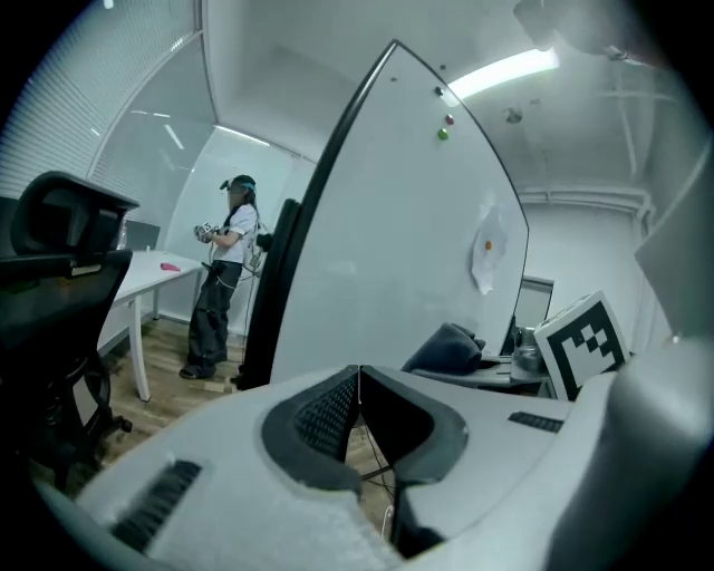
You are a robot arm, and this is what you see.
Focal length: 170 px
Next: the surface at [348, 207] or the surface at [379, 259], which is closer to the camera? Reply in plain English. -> In this photo, of the surface at [348, 207] and the surface at [379, 259], the one closer to the camera is the surface at [348, 207].
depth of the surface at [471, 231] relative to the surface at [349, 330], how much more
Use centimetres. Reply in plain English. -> Seen from the camera, the surface at [471, 231] lies further off than the surface at [349, 330] by about 12.8 centimeters.
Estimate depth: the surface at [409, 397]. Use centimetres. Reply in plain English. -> The surface at [409, 397] is at a depth of 6.7 centimeters.
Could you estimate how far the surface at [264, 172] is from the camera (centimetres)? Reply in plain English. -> The distance from the camera to the surface at [264, 172] is 167.0 centimeters.
